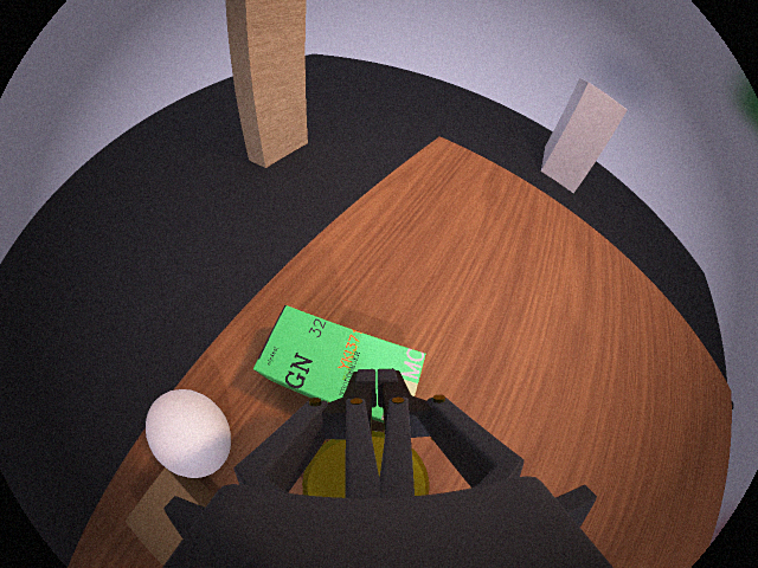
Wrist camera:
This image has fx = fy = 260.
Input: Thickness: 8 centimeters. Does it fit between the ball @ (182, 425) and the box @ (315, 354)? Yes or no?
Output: No.
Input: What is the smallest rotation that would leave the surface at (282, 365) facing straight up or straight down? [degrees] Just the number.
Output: 0
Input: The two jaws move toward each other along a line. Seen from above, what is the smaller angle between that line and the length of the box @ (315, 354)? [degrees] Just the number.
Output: 19
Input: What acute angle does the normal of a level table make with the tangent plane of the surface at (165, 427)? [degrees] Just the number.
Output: 83
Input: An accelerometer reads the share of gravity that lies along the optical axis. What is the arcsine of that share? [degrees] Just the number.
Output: 58
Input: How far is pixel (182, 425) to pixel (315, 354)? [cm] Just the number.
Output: 11
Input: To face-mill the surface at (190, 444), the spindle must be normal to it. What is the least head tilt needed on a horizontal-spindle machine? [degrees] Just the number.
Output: 54
